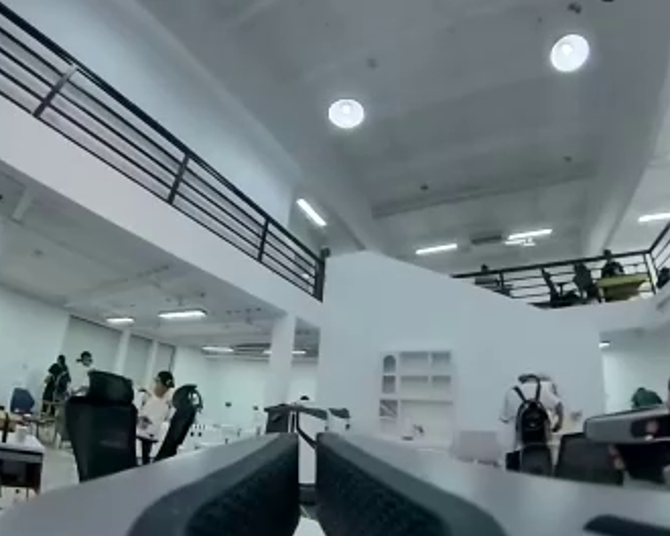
Give me the range from the camera to the point at (518, 360). About 3.52 m.
how far apart the point at (518, 360) and the point at (390, 112) 4.54 m or so.
i need the depth for the point at (390, 112) Roughly 5.29 m.
